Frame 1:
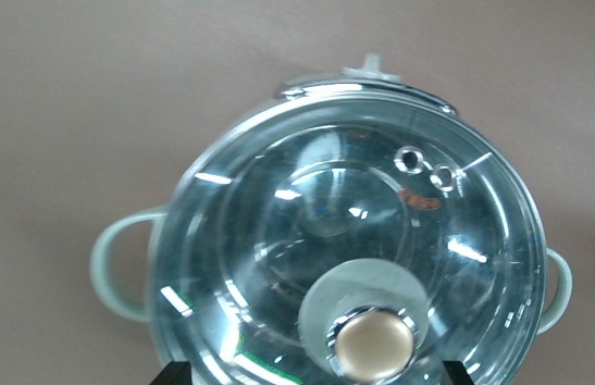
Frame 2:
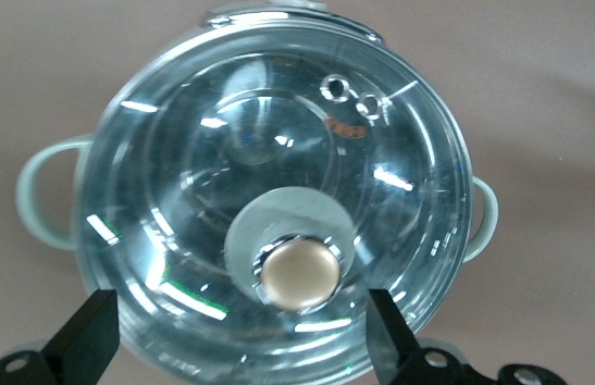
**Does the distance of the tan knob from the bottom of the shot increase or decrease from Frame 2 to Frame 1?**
Decrease

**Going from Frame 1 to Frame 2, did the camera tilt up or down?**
Down

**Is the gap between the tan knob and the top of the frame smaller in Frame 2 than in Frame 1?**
Yes

